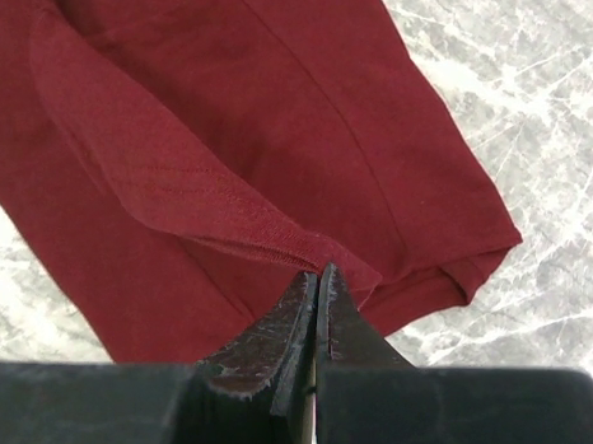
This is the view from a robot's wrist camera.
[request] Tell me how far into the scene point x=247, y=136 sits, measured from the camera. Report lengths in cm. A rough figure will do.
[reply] Roughly 31 centimetres from the viewpoint.
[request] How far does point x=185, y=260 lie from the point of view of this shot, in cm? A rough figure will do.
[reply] Around 31 centimetres.
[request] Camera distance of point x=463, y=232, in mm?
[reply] 338 millimetres from the camera.
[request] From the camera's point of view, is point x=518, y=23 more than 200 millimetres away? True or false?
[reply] True
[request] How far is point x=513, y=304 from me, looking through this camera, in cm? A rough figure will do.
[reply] Somewhere near 37 centimetres.
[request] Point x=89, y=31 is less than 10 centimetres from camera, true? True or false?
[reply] False
